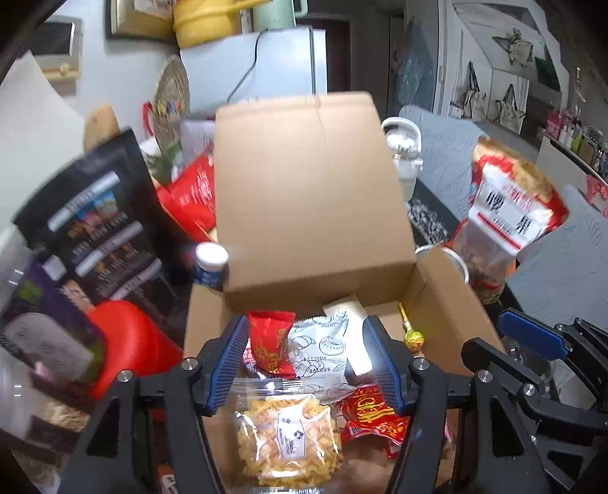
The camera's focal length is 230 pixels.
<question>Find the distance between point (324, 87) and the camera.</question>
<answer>68.3 cm</answer>
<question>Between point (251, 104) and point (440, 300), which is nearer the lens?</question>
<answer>point (440, 300)</answer>
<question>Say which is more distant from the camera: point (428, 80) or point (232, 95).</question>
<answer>point (428, 80)</answer>
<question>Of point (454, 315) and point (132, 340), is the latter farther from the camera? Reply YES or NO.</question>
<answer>NO</answer>
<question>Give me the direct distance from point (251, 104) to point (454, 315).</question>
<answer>36.3 cm</answer>
